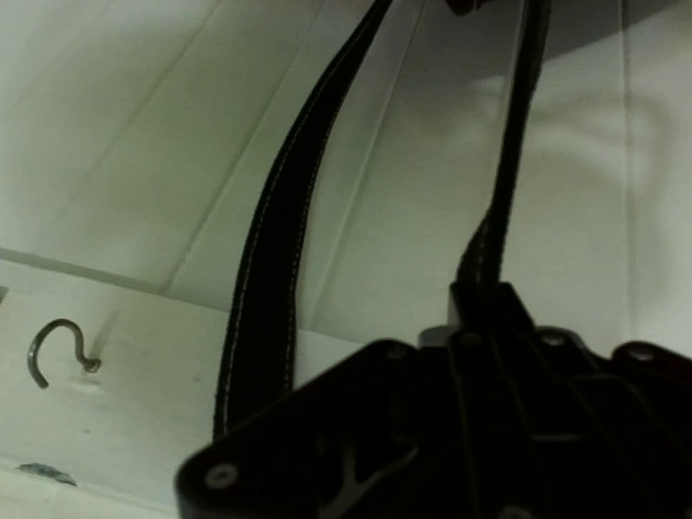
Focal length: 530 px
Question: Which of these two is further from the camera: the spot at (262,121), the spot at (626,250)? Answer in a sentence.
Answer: Looking at the spot at (262,121) and the spot at (626,250), the one further back is the spot at (262,121).

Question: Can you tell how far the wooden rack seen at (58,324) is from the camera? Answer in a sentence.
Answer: The wooden rack seen at (58,324) has a depth from the camera of 0.26 meters.

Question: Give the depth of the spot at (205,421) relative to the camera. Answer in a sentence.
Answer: The distance from the camera to the spot at (205,421) comes out to 0.24 meters.

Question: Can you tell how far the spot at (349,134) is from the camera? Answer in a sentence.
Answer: The distance between the lens and the spot at (349,134) is 0.36 meters.

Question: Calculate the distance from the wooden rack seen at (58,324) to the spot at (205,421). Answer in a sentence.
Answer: As the crow flies, the wooden rack seen at (58,324) to the spot at (205,421) is 0.09 meters.

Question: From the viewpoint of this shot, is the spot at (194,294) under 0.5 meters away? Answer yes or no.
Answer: Yes.

